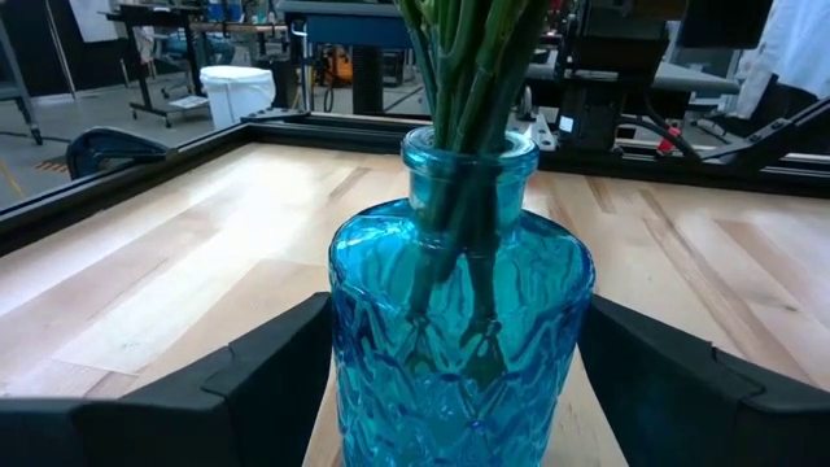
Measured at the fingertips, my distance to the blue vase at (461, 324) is 2.5 centimeters.
